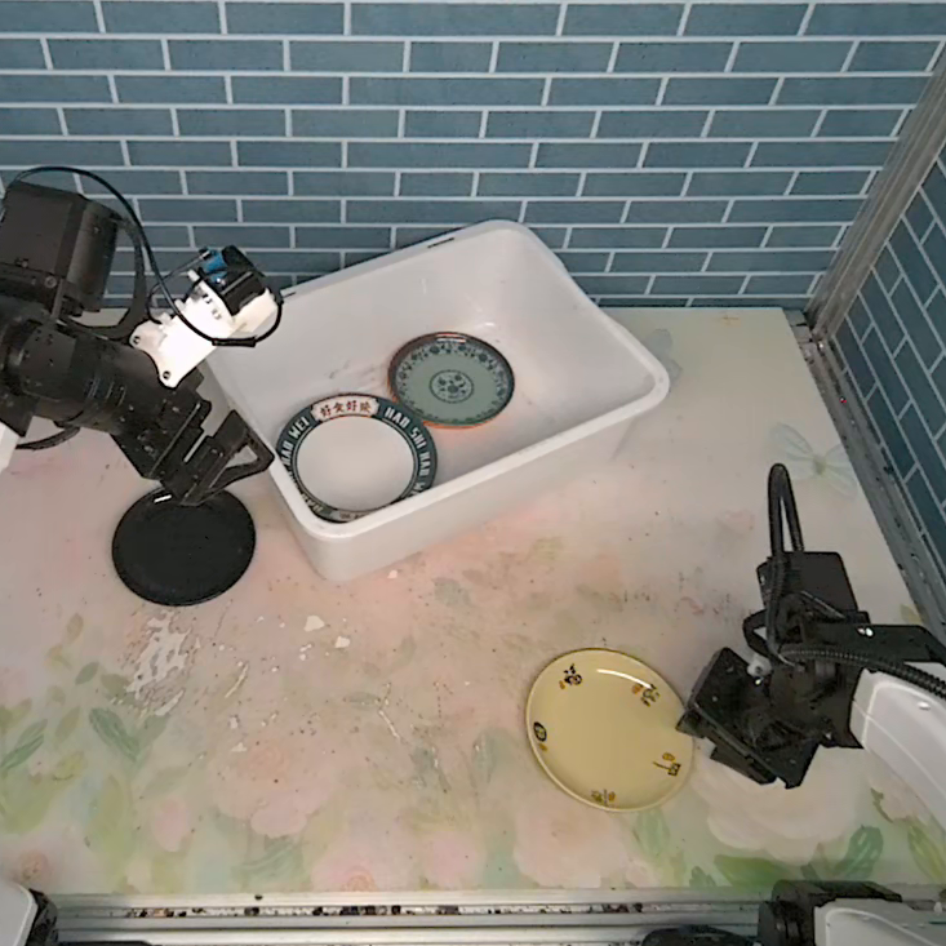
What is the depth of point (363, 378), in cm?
116.0
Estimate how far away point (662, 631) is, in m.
0.96
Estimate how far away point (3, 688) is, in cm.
91.5
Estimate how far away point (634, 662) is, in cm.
92.1
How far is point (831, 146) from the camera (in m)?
1.09
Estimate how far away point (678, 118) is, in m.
1.05
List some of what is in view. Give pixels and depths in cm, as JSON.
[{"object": "green rim plate", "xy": [351, 458], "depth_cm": 106.8}]
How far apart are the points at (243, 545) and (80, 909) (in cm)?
36.0
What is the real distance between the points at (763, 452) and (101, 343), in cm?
84.1
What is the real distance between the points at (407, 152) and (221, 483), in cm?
59.6
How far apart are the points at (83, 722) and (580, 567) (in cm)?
52.6
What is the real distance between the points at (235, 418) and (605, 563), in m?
0.56
